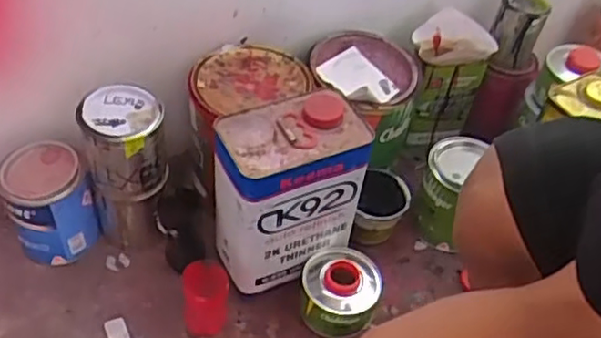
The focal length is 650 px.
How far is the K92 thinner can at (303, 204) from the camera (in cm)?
81.3
